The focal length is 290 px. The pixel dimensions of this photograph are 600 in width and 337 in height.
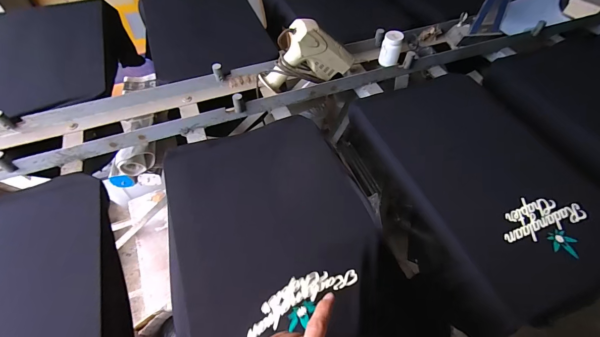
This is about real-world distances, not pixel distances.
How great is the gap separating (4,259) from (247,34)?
121.8 cm

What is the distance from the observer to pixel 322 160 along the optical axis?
68.3 centimetres

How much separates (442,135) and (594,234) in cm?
43.7

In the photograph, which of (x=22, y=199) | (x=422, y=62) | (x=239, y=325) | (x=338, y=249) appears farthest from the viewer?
(x=422, y=62)

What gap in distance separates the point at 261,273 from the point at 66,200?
22.64 inches

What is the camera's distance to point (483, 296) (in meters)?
0.58

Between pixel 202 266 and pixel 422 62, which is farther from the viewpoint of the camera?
pixel 422 62

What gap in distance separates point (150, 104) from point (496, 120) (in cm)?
96.3

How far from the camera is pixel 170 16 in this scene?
1.25m

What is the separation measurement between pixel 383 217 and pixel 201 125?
0.95 m

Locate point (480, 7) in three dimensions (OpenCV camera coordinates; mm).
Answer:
(591, -528, 957)

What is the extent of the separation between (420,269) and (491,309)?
2.960 feet

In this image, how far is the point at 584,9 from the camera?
3.613ft

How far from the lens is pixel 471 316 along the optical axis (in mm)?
605

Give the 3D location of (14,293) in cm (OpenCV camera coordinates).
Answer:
(-67.2, 29.5, 68.8)

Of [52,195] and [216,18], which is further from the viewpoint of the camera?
[216,18]

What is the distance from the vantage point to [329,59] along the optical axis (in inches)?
33.67

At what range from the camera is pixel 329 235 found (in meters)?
0.60

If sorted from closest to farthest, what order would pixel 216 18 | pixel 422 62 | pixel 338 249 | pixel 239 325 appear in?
1. pixel 239 325
2. pixel 338 249
3. pixel 422 62
4. pixel 216 18

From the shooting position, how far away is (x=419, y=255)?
1.44 metres

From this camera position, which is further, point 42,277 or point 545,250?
point 42,277

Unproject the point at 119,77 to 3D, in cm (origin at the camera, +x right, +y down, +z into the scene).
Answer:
(-94.7, -47.6, 153.0)

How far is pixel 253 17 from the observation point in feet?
4.61
